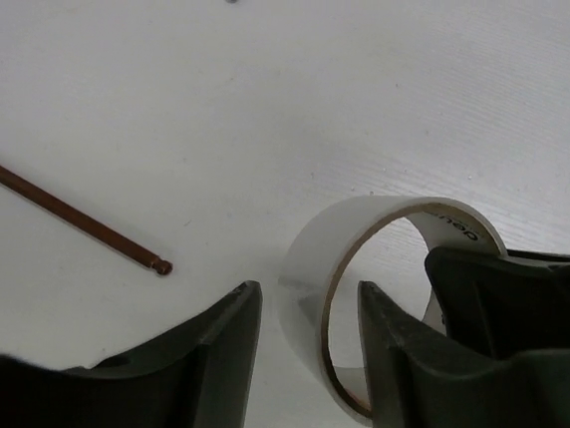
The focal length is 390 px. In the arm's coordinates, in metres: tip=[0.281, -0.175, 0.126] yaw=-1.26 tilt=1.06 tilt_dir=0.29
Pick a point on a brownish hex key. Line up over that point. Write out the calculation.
Brownish hex key: pixel (27, 190)
Spot straight below the gripper: (306, 287)
Error right in the image ≈ -0.185 m
Error up in the image ≈ 0.071 m
Image right, in the arm's axes = (cos(yaw), sin(yaw)) = (cos(-1.26), sin(-1.26)) = (0.306, -0.952)
Image up, in the arm's axes = (-sin(yaw), cos(yaw)) = (0.952, 0.306)
Move = error right × image right + error up × image up = -0.185 × (0.306, -0.952) + 0.071 × (0.952, 0.306) = (0.011, 0.198) m
New position = tip + move = (0.281, -0.175) + (0.011, 0.198) = (0.292, 0.023) m
Length of the move = √(0.011² + 0.198²) = 0.198 m
Lined up before the move (within 0.02 m)? 0.198 ≥ 0.02, so no
